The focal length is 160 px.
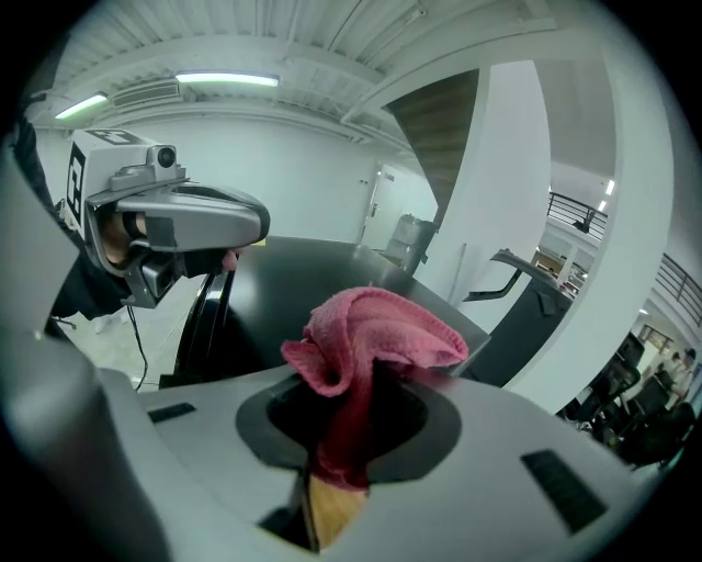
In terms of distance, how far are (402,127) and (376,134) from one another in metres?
0.71

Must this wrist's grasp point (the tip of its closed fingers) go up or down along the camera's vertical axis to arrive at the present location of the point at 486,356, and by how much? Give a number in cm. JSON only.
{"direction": "down", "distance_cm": 47.3}

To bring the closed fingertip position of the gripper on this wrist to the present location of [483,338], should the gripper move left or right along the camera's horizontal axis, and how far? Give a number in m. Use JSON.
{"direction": "right", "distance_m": 0.235}

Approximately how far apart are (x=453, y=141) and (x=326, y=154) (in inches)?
89.93

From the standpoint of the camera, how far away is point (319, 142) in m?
2.63

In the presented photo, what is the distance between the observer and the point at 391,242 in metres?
2.70

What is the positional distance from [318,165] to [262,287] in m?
3.48

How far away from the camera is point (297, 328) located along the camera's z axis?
17.4 centimetres

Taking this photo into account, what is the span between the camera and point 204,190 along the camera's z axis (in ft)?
0.38

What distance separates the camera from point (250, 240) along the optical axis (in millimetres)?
105

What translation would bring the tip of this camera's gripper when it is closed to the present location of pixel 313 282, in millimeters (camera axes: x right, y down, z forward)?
(-47, -46, 161)

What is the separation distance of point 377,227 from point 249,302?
4.21 meters

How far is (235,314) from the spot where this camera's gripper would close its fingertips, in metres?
0.13

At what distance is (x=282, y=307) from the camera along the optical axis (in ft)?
0.65

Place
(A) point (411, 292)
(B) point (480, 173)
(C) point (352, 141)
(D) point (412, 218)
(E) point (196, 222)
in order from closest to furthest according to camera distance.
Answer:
(E) point (196, 222) → (A) point (411, 292) → (B) point (480, 173) → (D) point (412, 218) → (C) point (352, 141)

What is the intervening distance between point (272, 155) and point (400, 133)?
233.1 cm

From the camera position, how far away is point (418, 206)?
13.594 ft

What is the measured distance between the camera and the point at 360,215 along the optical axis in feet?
12.30

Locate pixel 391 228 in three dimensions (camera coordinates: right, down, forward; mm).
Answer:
(1186, -1321, 4225)

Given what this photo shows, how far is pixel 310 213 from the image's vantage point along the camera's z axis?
3.32 metres

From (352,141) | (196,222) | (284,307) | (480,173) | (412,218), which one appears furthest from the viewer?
(352,141)

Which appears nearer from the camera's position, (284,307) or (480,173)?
(284,307)

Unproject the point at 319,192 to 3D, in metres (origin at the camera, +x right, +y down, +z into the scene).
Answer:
(-0.542, -1.762, 3.162)

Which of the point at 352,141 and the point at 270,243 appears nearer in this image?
the point at 270,243

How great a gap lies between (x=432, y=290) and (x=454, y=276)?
8.74 inches

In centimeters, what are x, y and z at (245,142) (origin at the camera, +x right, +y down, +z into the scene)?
(-178.7, -241.7, 217.3)

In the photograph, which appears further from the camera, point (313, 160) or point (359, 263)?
point (313, 160)
